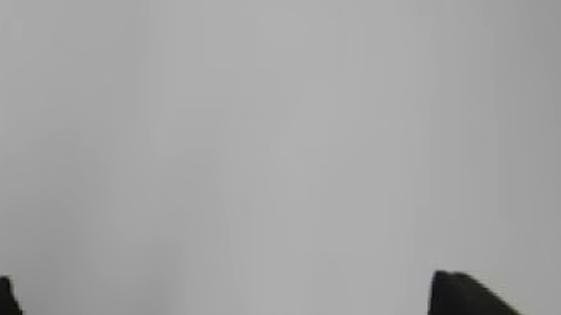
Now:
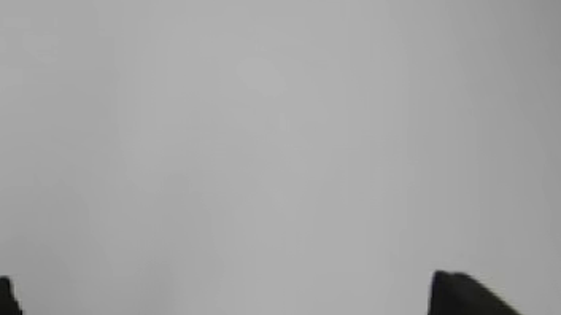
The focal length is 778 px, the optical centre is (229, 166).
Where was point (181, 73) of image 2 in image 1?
[211, 39]
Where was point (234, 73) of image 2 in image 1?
[265, 41]
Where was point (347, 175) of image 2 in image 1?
[378, 154]
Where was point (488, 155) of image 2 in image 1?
[526, 138]
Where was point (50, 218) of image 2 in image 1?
[71, 186]
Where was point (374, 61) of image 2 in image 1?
[411, 33]
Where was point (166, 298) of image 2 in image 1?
[186, 274]
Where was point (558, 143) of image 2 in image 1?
out of view
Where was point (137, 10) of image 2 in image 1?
out of view
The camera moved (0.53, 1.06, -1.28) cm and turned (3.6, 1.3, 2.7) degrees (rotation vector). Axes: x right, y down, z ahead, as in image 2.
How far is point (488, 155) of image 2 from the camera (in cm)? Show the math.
In image 1: (526, 138)
Lens distortion: small
Corrected for the turn = (526, 138) rotated by (-3.6, -1.3, -2.7) degrees = (505, 173)
Parallax in y = 173 − 155 = 18 px
Pixels from centre = 173 − 166 = 7 px
Depth = (focal length × move down − pixels from centre × move ahead) ÷ parallax = (778 × 1.06 − 7 × (-1.28)) ÷ 18 = (824.68 − (-8.96)) ÷ 18 = 833.64 ÷ 18 = 46.3 cm
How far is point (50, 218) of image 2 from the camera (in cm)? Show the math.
In image 1: (71, 186)
Lens distortion: small
Corrected for the turn = (71, 186) rotated by (-3.6, -1.3, -2.7) degrees = (54, 243)
Parallax in y = 243 − 218 = 25 px
Pixels from centre = 243 − 166 = 77 px
Depth = (focal length × move down − pixels from centre × move ahead) ÷ parallax = (778 × 1.06 − 77 × (-1.28)) ÷ 25 = (824.68 − (-98.56)) ÷ 25 = 923.24 ÷ 25 = 36.9 cm
